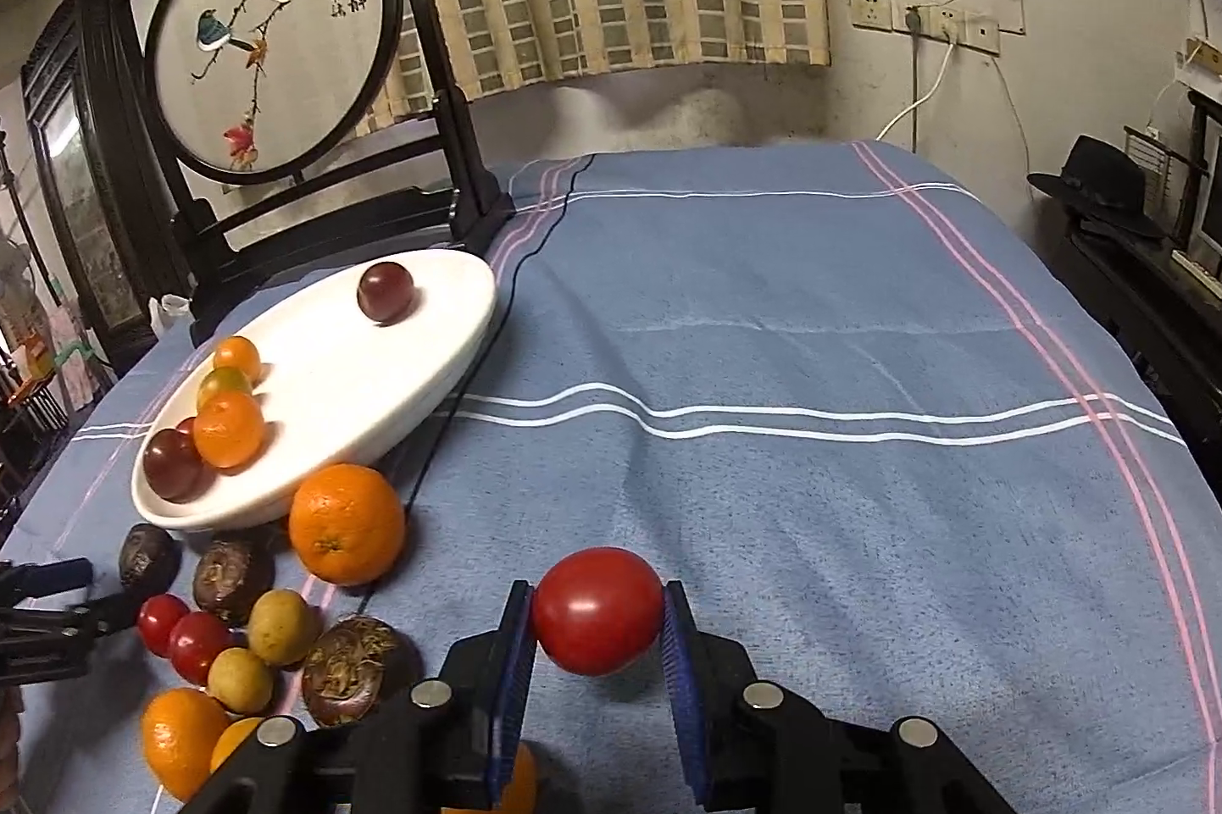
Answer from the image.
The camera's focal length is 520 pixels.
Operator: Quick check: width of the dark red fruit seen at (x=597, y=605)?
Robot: 29 millimetres
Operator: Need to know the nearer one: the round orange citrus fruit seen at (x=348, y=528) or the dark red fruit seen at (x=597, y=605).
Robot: The dark red fruit
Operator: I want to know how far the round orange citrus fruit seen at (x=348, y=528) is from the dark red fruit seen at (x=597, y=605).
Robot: 105 millimetres
